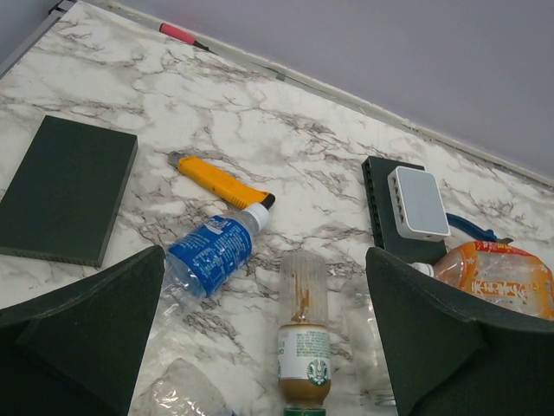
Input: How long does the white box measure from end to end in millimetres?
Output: ~106 mm
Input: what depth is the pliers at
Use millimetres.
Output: ~523 mm
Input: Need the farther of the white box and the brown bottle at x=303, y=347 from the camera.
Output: the white box
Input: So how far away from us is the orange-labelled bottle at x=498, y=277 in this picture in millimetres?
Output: ~441 mm
